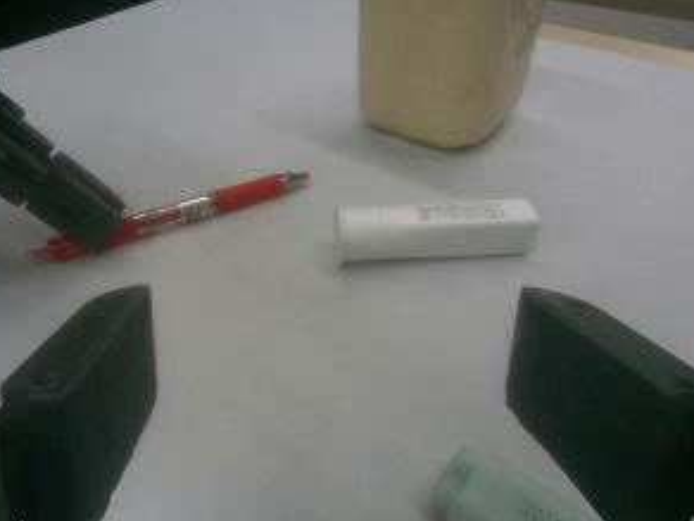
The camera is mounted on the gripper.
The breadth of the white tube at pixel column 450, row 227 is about one inch.
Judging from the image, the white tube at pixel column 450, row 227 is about four inches long.
